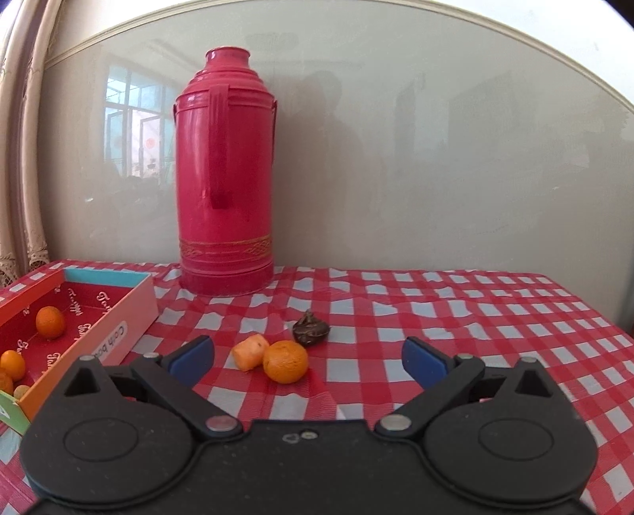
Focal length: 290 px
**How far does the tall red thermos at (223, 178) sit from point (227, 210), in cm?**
4.4

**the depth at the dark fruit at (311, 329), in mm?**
294

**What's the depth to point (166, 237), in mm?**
532

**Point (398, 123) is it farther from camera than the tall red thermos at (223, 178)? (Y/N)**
Y

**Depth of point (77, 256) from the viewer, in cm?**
54.7

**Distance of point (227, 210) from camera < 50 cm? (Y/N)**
Y

